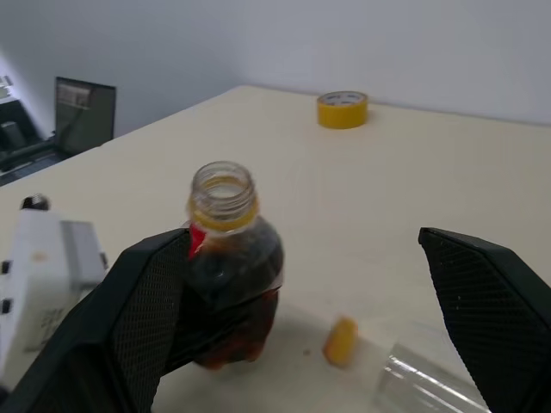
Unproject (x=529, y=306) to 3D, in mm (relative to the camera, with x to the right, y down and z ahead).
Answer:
(48, 19, 62)

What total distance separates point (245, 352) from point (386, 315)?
0.12m

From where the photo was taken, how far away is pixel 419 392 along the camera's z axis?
0.704ft

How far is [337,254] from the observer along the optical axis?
1.044 feet

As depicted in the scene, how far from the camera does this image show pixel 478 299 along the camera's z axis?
75 mm

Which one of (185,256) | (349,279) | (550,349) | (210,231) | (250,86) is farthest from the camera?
(250,86)

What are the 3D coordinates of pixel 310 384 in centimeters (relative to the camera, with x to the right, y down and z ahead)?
(2.6, 11.9, 22.5)

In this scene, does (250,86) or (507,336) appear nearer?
(507,336)

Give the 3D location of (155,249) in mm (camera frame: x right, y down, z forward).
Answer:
(-27, 10, 78)

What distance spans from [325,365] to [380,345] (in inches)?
1.71

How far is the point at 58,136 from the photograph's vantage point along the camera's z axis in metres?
0.89

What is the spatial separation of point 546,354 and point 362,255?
25.8 cm

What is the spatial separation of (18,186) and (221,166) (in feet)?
1.62

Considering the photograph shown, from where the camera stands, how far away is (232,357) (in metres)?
0.20

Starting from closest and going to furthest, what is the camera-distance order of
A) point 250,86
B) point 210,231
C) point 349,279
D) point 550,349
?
point 550,349 → point 210,231 → point 349,279 → point 250,86

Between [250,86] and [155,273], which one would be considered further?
[250,86]

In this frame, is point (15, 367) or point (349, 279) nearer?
point (15, 367)

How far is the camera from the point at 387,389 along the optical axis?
21.8 centimetres

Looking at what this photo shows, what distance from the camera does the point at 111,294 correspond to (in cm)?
6.4

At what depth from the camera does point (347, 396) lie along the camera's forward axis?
0.22 m

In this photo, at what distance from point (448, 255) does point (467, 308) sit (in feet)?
0.05

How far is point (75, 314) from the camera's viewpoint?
0.06 metres

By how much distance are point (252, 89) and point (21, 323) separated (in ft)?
2.38
